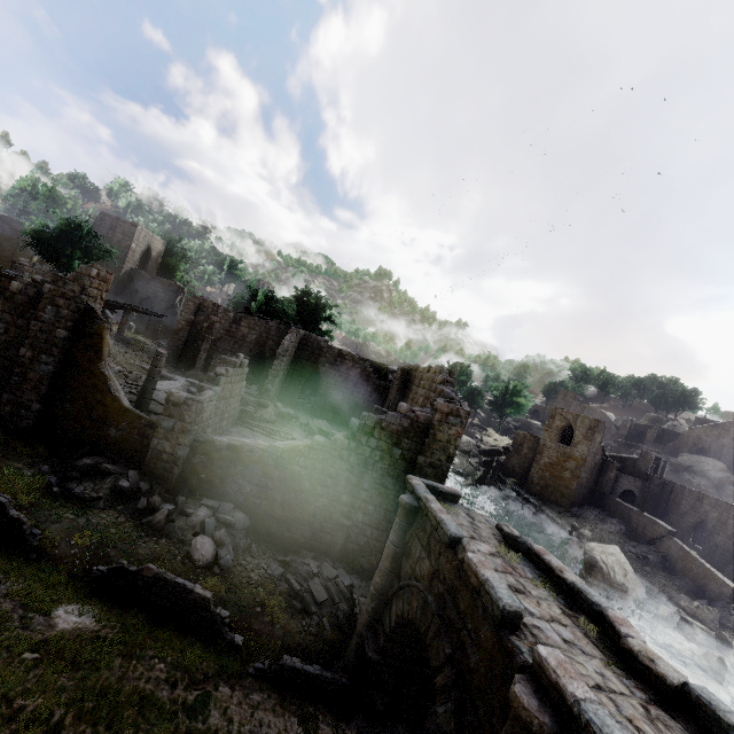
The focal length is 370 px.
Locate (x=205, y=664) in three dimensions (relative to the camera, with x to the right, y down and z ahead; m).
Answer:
(-3.61, 6.66, 8.21)

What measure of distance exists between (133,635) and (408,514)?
6603 millimetres

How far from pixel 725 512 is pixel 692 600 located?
50.8 ft

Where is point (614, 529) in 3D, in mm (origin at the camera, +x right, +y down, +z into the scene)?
(25906, 17010, 38469)

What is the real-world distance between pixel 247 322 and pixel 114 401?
67.2 ft

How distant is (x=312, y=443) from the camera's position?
14.3 metres

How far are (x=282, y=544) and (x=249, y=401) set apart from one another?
12928mm

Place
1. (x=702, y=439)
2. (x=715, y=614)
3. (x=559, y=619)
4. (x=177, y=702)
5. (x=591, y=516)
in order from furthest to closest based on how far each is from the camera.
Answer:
1. (x=702, y=439)
2. (x=591, y=516)
3. (x=715, y=614)
4. (x=177, y=702)
5. (x=559, y=619)

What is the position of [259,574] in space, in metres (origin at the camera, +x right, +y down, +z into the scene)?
(-3.58, 6.91, 12.25)

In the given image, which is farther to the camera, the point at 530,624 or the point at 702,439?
the point at 702,439

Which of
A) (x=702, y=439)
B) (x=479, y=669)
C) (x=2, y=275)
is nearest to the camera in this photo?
(x=479, y=669)

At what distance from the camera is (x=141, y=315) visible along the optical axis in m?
42.2

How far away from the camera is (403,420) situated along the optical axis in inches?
568

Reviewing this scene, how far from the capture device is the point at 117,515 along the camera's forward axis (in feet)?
38.7

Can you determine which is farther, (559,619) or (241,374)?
(241,374)

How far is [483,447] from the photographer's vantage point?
197 ft

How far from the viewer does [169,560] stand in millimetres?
10969

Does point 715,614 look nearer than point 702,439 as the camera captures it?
Yes

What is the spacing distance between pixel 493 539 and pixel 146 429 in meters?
12.7

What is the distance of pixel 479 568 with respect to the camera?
19.8 ft

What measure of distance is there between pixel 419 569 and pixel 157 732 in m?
5.54

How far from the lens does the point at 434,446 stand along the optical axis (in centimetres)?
1414

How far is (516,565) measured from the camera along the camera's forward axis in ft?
24.7
